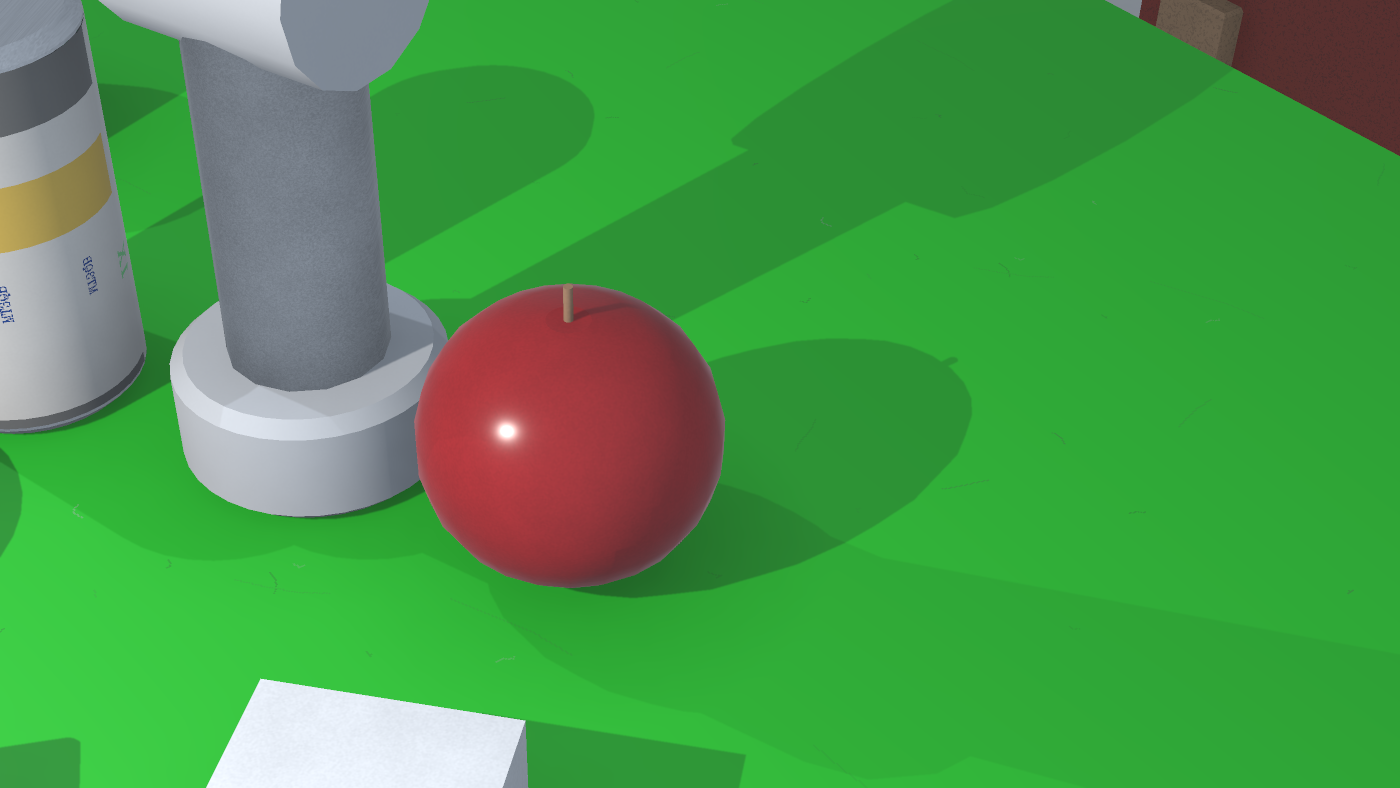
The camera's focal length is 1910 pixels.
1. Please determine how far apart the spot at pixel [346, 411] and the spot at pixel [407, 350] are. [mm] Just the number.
31
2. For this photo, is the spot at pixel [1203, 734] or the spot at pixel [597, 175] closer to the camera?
spot at pixel [1203, 734]
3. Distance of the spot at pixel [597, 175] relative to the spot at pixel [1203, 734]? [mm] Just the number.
305
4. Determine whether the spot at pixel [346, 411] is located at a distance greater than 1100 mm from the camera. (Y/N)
N
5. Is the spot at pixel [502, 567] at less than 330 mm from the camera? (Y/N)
N
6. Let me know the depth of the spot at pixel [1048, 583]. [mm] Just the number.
519
